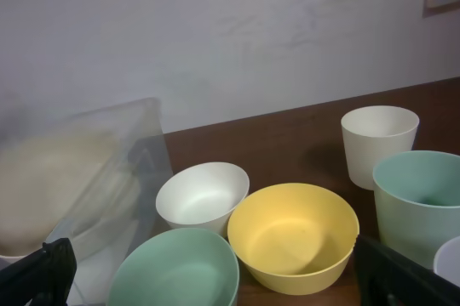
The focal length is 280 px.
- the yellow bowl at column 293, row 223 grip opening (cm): 11.7
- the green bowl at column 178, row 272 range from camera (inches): 11.7
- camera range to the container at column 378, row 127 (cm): 34.4
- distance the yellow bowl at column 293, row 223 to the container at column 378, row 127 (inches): 6.5
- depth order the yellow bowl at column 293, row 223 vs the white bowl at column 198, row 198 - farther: white bowl
